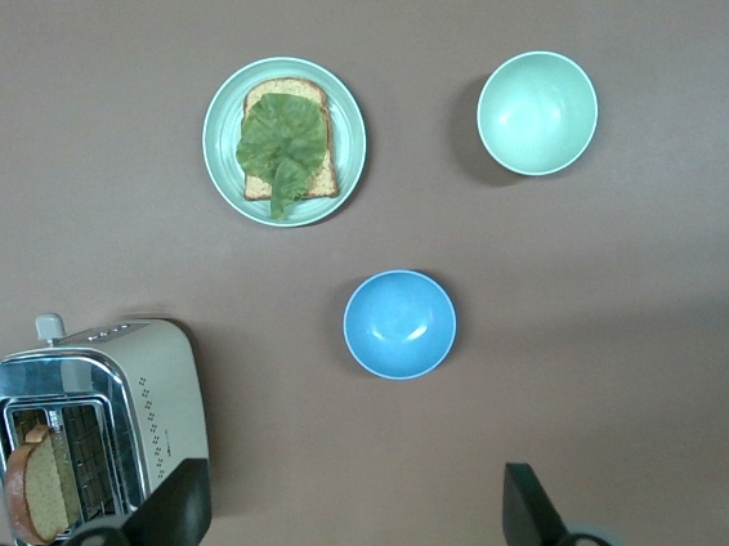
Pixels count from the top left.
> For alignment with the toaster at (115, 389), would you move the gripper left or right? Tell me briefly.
Measured against the claw, the toaster at (115, 389) lies left.
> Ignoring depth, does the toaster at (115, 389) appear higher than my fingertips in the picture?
Yes.
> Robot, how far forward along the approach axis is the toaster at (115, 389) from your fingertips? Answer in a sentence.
The approach depth from the fingertips to the toaster at (115, 389) is about 0.330 metres.
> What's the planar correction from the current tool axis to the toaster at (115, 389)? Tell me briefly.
Go 0.266 metres to the left and 0.055 metres down.
